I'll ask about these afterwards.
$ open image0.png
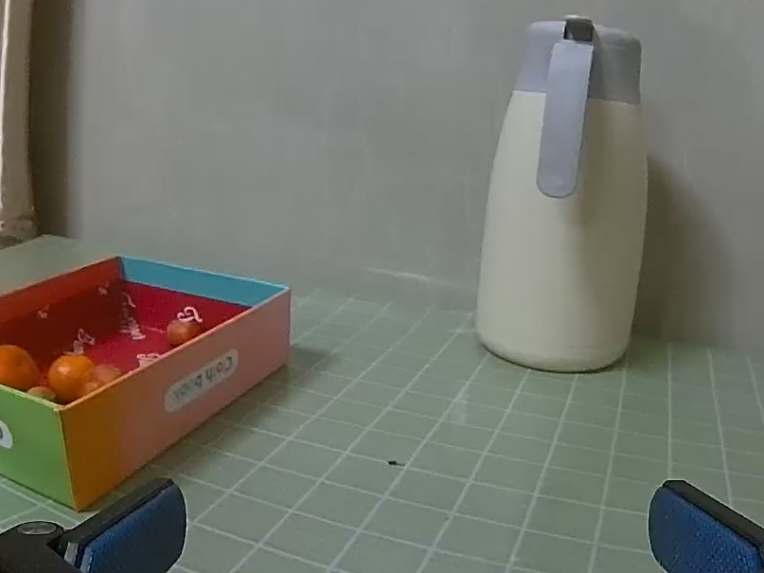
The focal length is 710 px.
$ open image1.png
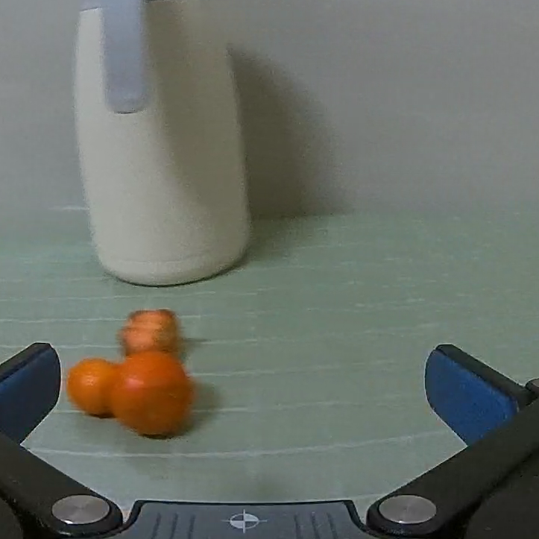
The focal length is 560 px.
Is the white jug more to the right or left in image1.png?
Left
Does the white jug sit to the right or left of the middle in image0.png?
Right
